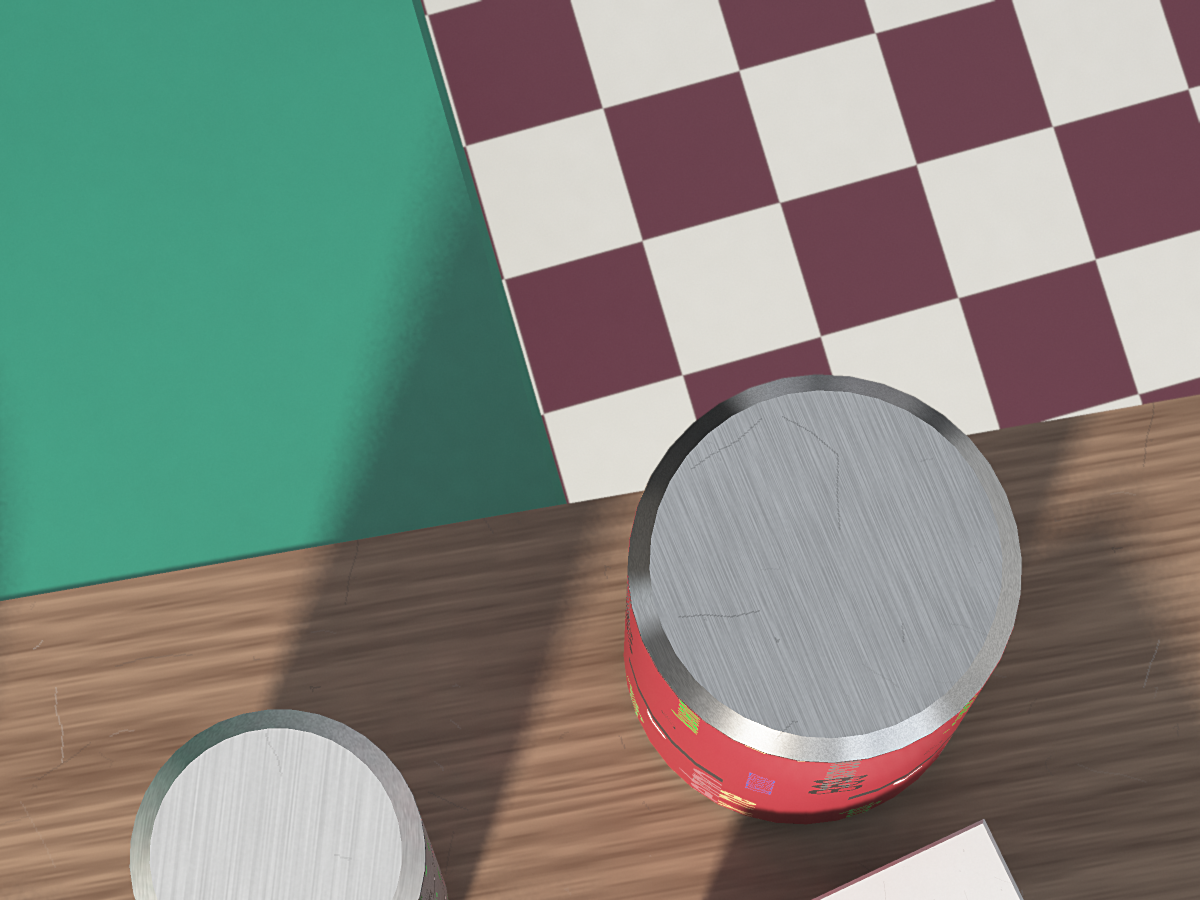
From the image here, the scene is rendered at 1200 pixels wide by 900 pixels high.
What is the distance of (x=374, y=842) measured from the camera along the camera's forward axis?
73.0 cm

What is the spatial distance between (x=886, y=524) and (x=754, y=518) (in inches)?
0.97

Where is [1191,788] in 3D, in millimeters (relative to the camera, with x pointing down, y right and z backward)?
(72, 125, -866)

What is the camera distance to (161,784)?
0.734m

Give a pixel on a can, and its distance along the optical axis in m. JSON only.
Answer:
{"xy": [816, 596], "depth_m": 0.763}

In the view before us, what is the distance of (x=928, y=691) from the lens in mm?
759

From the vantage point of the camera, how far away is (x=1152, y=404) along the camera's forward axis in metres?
0.883

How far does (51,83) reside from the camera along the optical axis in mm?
898

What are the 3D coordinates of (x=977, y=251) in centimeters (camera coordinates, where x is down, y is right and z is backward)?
(-8.2, 15.7, -170.0)

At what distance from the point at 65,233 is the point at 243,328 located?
0.146 feet

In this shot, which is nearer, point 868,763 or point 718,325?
point 868,763

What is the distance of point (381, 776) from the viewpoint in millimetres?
733

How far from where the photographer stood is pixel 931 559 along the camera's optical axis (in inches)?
30.10

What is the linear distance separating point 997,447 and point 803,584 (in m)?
0.130

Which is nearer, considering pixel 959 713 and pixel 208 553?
pixel 959 713

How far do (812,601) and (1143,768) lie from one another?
5.30 inches

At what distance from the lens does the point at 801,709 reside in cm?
75.9
